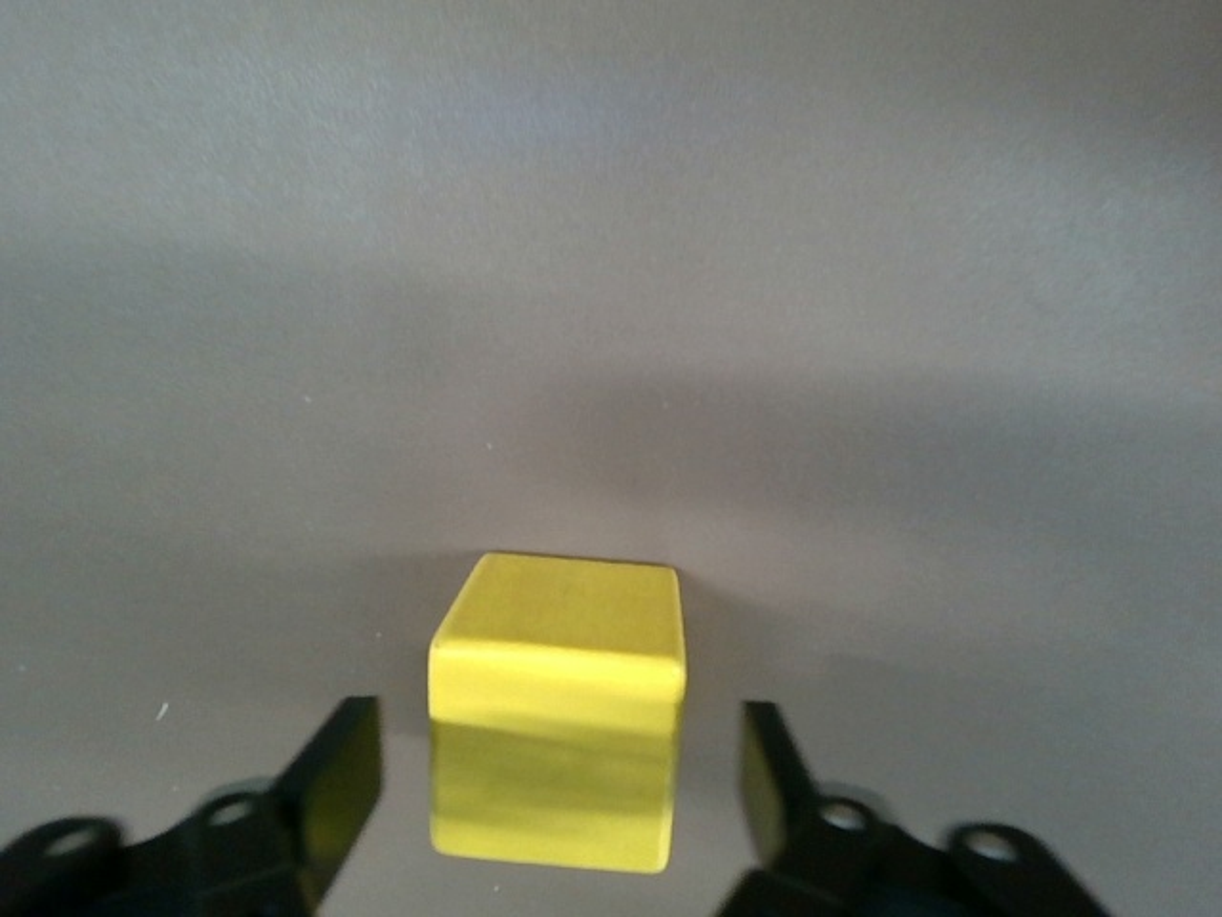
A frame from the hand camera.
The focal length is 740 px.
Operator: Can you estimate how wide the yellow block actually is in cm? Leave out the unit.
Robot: 5.0
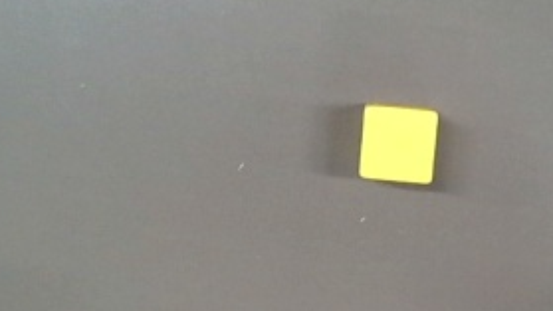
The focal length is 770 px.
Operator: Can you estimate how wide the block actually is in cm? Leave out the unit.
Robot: 5.1
